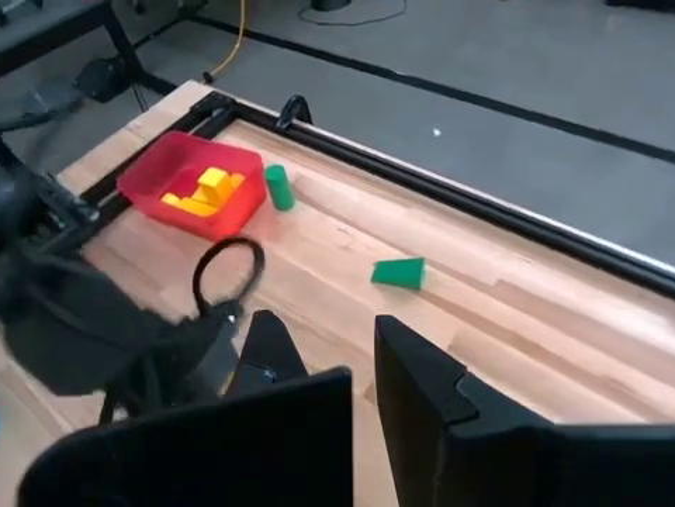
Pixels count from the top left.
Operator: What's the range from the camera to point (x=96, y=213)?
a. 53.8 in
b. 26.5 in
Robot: b
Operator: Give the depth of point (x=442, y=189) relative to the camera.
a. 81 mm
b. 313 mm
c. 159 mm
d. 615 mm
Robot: d
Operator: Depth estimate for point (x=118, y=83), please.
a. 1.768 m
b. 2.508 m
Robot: b
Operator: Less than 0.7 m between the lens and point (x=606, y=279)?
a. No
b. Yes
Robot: b
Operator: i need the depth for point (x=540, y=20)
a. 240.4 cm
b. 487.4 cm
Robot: a
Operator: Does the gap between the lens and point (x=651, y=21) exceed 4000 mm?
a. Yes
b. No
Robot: b
